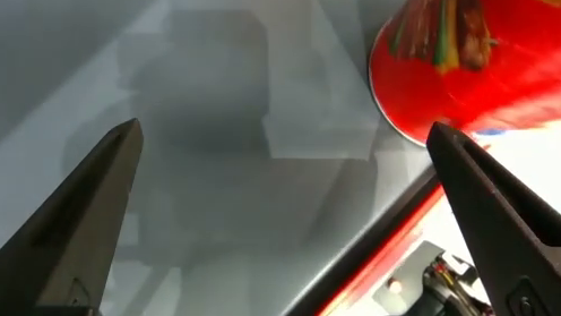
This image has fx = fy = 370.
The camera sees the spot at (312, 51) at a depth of 6.5 inches.
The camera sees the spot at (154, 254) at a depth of 6.1 inches.
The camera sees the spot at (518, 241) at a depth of 3.4 inches.
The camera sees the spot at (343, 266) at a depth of 6.1 inches.
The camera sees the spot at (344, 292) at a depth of 6.1 inches.
